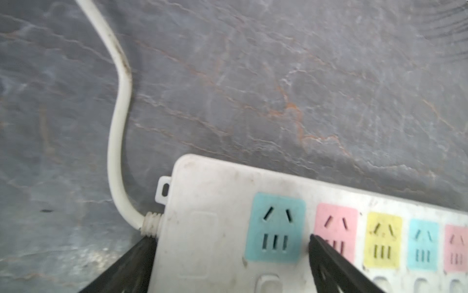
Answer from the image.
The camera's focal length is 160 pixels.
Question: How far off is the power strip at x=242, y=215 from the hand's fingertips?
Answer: about 2.0 cm

